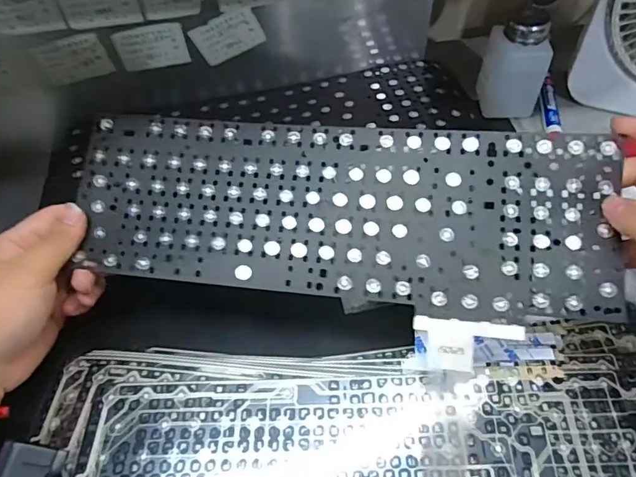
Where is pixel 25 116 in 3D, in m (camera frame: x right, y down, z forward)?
(-0.324, -0.135, 0.539)

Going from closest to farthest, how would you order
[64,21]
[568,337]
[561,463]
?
[561,463]
[568,337]
[64,21]

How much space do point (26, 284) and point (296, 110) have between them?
27.7 cm

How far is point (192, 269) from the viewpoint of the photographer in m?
0.328

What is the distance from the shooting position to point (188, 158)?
1.156 feet

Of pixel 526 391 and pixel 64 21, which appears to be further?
pixel 64 21

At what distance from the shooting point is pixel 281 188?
1.103 feet

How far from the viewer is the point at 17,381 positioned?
0.327m

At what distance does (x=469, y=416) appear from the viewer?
30.1 centimetres

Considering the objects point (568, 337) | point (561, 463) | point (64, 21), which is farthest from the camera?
point (64, 21)

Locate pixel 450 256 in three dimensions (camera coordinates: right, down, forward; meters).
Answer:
(0.086, 0.012, 0.305)

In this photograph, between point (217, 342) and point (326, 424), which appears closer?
point (326, 424)

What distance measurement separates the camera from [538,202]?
30.3 cm

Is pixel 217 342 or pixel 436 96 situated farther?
pixel 436 96

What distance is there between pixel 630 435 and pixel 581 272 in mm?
108

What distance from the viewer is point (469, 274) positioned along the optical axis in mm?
300

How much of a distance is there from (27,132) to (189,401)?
15.80 inches

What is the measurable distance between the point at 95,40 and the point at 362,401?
38.0cm

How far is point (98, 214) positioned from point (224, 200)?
93 mm

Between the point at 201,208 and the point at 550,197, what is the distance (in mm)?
237

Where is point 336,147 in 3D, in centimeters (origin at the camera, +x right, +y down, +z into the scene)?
(1.3, -6.5, 33.5)

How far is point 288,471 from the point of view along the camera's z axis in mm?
290

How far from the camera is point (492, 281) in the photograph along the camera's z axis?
297mm
